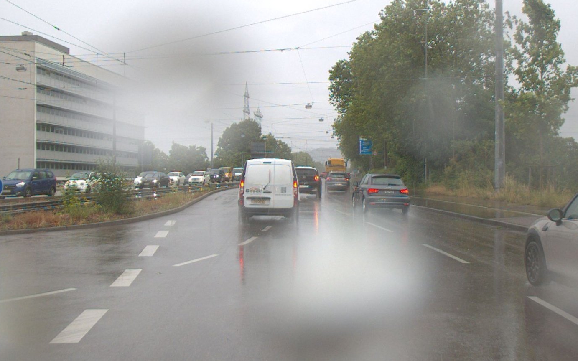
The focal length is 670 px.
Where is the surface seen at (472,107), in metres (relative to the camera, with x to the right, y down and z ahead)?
(11.57, -4.37, 42.02)

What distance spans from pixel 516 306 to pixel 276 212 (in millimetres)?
11347

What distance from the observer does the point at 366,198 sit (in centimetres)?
2433

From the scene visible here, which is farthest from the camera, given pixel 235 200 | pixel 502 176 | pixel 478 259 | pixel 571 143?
pixel 571 143

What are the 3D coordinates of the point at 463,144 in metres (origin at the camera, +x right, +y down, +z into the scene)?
(11.39, -2.23, 43.60)

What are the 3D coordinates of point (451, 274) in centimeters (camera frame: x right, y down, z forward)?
(246, 135, 1017)

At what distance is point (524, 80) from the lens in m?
29.4

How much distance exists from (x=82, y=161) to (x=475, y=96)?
1273 inches

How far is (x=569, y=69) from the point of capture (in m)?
27.8

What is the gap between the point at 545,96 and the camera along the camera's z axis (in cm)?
2751

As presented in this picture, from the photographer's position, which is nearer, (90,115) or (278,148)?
(90,115)

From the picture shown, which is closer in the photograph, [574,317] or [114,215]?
[574,317]

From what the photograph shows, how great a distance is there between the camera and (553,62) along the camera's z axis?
26.9m

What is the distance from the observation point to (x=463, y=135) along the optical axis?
45.4 metres

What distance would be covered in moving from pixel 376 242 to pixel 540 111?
34.3 feet

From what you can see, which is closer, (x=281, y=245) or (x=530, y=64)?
(x=281, y=245)

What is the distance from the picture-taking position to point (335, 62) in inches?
3024

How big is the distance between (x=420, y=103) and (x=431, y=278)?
34423 mm

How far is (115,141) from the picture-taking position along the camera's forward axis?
16.5m

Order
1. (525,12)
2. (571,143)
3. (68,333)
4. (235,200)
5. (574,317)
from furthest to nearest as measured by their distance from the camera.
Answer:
1. (571,143)
2. (525,12)
3. (235,200)
4. (574,317)
5. (68,333)

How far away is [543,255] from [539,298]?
3.27 ft

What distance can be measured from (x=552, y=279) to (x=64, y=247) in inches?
453

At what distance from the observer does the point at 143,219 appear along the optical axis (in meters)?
19.5
